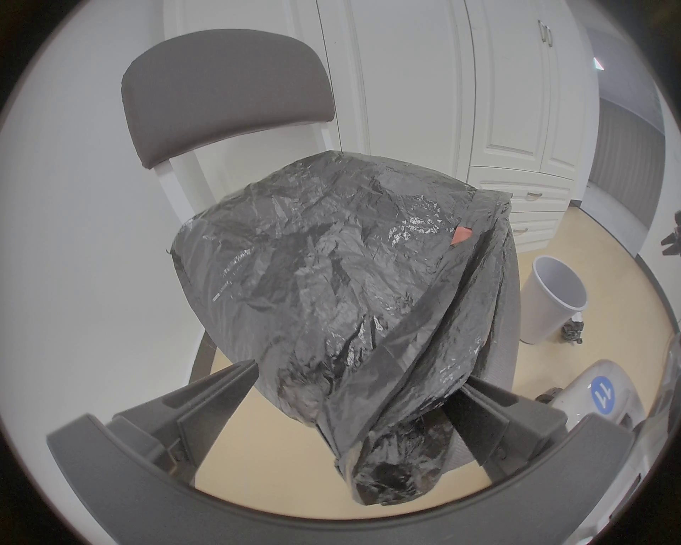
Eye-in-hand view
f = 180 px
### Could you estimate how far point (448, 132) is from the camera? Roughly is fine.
392 mm.

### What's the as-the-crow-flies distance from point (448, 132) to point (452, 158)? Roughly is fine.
79 mm.

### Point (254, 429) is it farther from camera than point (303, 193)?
Yes.

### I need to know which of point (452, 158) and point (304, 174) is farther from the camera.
Point (452, 158).

